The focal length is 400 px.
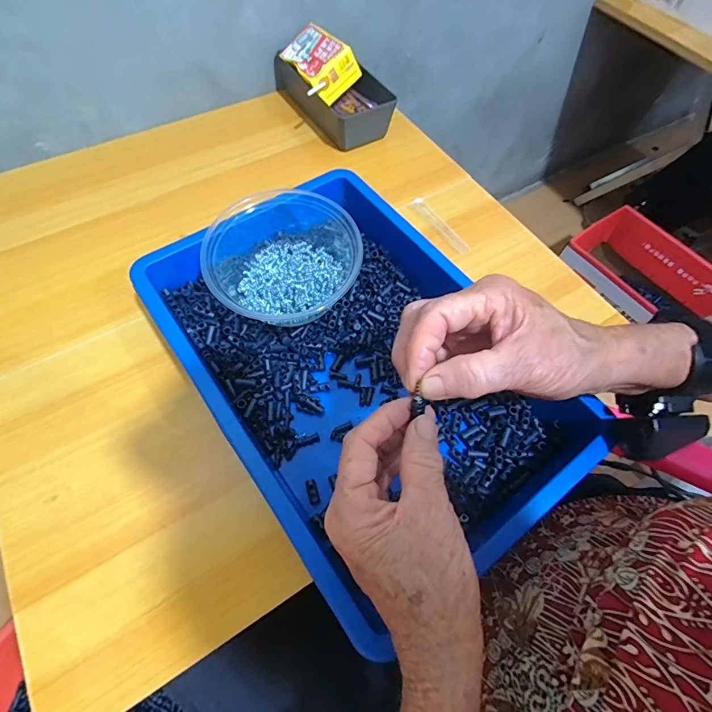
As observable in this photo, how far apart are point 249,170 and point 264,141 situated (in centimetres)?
5.9

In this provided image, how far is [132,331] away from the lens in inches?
15.69

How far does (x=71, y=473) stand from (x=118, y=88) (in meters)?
0.46

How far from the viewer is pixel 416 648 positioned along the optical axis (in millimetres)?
182

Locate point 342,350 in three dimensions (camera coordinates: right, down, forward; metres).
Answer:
(-0.013, -0.005, 0.385)

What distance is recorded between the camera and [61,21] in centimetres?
42.0

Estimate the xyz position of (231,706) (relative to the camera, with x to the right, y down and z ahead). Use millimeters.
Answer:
(-105, 297, 338)

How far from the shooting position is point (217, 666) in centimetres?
33.4

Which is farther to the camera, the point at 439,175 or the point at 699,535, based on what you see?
the point at 439,175

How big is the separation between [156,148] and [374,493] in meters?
0.53

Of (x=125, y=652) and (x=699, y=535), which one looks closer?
(x=699, y=535)

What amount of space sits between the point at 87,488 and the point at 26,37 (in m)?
0.47

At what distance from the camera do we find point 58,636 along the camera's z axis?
0.28 meters

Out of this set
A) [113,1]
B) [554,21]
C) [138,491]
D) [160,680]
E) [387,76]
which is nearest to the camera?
[160,680]

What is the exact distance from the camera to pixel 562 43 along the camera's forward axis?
85.2 cm

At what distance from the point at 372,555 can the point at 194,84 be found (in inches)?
24.08

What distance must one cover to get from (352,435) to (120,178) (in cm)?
46.8

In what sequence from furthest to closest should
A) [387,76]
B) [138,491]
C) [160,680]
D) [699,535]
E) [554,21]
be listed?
[554,21] > [387,76] > [138,491] > [160,680] > [699,535]

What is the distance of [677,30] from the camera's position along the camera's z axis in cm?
72.6

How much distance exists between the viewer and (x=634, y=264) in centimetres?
96.2

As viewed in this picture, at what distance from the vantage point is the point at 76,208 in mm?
459

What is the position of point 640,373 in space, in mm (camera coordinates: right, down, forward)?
(175, 11, 245)

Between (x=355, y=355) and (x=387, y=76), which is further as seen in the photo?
(x=387, y=76)
